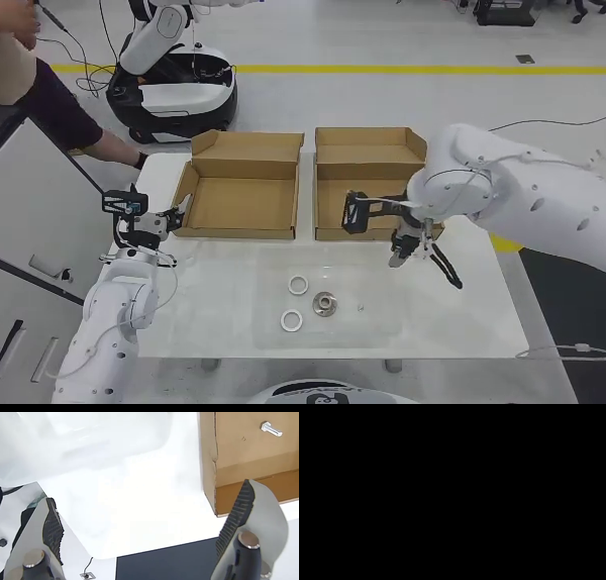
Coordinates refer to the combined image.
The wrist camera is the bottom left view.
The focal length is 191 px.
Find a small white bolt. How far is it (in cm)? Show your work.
Position in the image: (271, 429)
Opposite edges: (261, 423), (280, 436)
Span in pixels = sqrt((280 - 261)^2 + (436 - 423)^2) = 23 px
True span: about 3.4 cm
Depth = focal length * true span / span in pixels = 191 * 3.4 / 23 = 28.2 cm
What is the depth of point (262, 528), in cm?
8.6
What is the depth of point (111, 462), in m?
0.310
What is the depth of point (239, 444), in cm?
30.2
